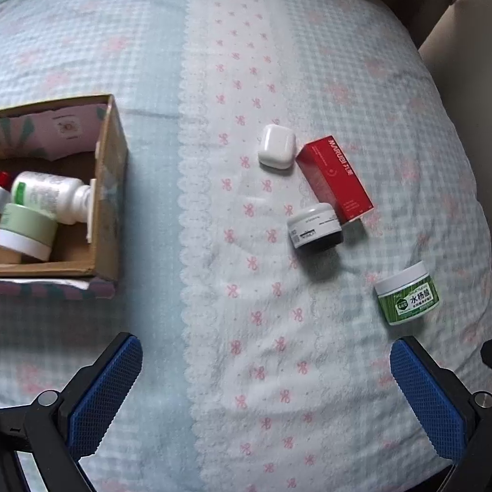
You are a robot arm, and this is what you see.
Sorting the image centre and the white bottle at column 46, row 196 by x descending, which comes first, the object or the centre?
the centre
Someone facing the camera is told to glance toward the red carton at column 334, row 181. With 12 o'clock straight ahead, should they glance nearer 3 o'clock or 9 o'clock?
9 o'clock
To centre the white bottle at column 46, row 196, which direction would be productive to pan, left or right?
left
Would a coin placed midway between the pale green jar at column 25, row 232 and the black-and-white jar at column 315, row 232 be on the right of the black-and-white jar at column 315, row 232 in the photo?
no
